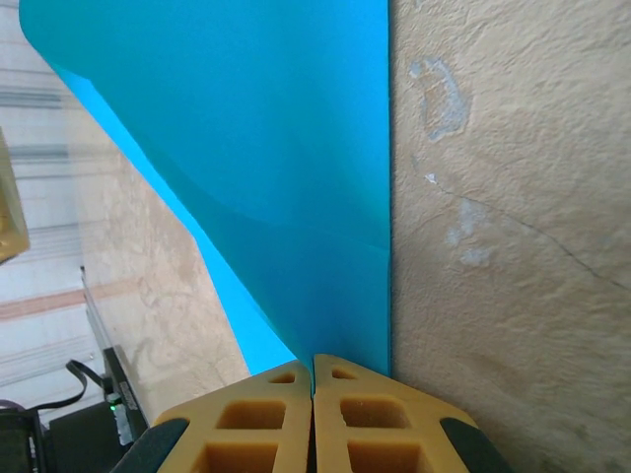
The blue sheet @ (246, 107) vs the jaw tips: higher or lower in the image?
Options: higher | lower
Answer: higher
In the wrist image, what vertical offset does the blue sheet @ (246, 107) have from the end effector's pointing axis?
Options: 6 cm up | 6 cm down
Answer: 6 cm up
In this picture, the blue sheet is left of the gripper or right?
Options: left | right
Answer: left
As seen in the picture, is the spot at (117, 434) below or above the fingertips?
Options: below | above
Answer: below
